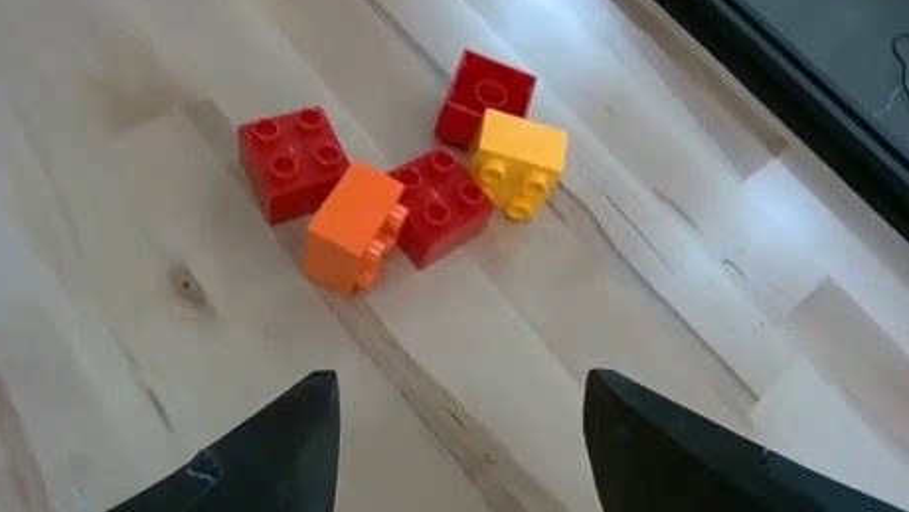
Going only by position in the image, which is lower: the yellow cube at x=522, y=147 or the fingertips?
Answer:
The fingertips.
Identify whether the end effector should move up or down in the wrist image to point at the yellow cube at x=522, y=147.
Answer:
Up.
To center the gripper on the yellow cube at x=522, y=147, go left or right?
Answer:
Right.
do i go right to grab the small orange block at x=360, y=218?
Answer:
No.
